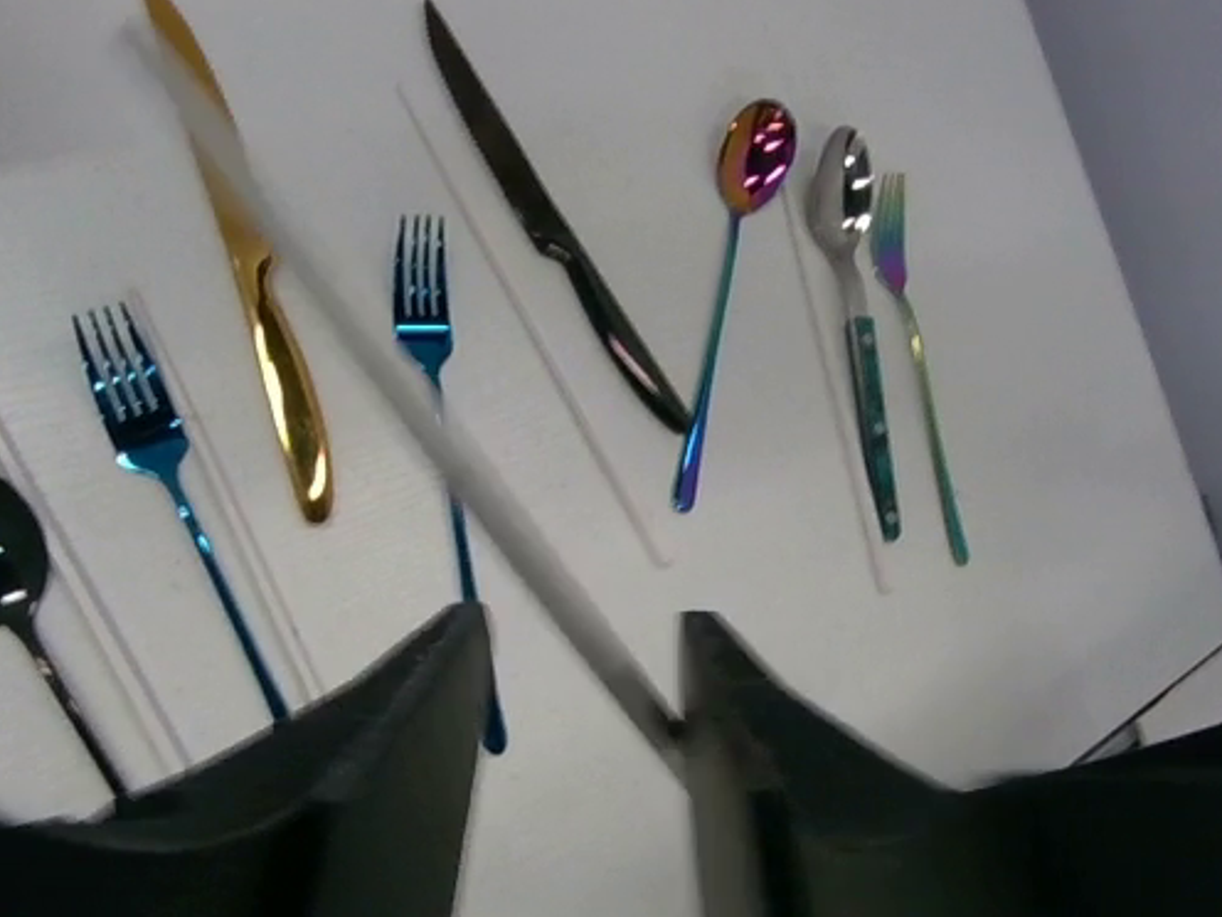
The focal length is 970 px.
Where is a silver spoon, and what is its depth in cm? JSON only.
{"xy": [843, 198], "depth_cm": 48.4}
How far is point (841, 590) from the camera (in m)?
0.472
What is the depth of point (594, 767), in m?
0.398
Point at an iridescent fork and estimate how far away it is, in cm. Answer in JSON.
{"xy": [912, 334], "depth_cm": 52.0}
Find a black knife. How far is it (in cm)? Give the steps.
Pixel: (555, 232)
Edge pixels: (427, 33), (675, 431)
Span in the image = √((675 - 427)² + (431 - 33)²) = 469 px
True span ≈ 19.9 cm
Depth = focal length · true span / span in the image = 970 · 19.9 / 469 = 41.2 cm
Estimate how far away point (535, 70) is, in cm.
43.0
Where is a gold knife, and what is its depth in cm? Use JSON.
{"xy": [259, 257], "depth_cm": 35.9}
